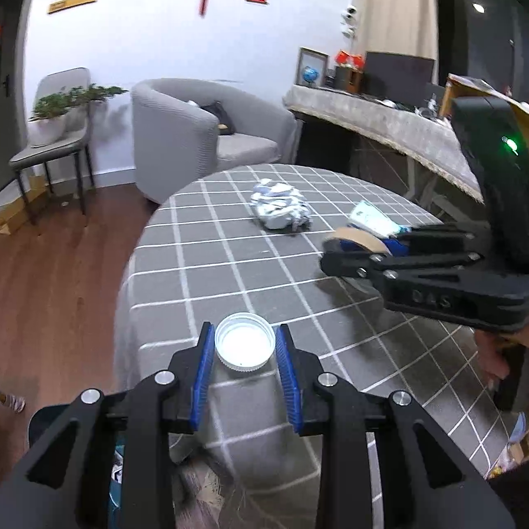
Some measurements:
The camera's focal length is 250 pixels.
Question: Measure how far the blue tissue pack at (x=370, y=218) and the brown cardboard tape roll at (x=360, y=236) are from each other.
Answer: 12.0 centimetres.

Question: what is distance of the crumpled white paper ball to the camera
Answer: 23.0 centimetres.

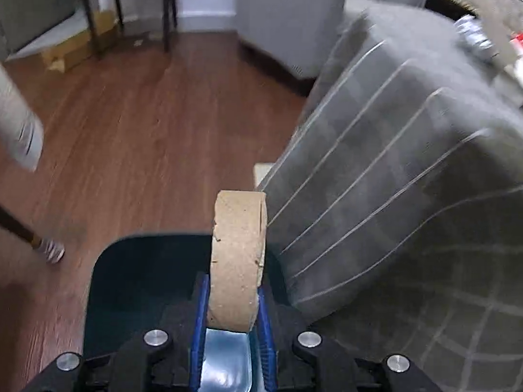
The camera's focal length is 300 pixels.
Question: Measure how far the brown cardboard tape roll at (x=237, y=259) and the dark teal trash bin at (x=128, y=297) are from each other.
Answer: 35.1 centimetres.

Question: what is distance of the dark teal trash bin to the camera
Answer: 40.1 centimetres.

